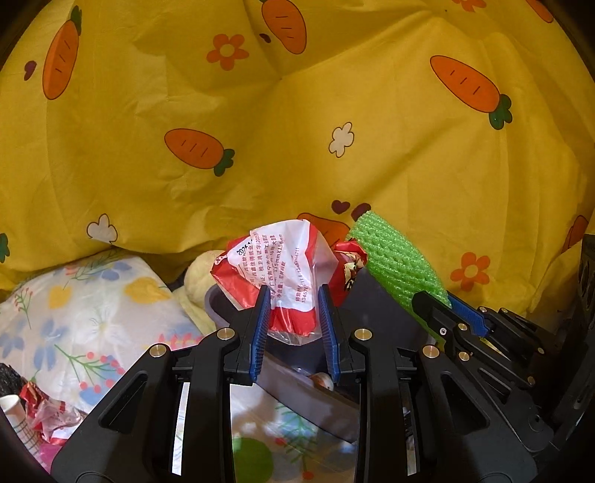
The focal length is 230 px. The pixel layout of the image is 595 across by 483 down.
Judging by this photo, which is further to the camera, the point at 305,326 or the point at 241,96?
the point at 241,96

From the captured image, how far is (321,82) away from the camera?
1.255ft

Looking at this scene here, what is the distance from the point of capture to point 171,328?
9.44 inches

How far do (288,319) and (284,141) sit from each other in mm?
438

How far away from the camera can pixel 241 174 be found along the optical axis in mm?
510

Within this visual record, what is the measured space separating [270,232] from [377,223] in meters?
0.09

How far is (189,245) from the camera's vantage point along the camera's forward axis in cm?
46.8

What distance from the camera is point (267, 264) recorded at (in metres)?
0.12

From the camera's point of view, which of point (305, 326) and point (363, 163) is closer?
point (305, 326)

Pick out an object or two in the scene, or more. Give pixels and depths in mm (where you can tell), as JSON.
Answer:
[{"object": "yellow carrot-print sheet", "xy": [335, 111], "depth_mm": 389}, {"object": "floral pillow", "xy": [86, 304]}, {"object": "green foam net sleeve", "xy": [394, 256]}]

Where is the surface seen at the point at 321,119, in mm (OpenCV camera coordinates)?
(53, -238, 412)

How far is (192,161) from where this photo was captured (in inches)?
16.57

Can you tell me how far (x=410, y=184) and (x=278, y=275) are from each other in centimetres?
33.8

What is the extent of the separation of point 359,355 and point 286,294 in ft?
0.19

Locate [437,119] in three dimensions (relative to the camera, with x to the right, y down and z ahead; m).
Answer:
(0.237, -0.195, 0.284)

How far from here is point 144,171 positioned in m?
0.35

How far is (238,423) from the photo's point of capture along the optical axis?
158 mm

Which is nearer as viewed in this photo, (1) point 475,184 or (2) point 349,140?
(1) point 475,184
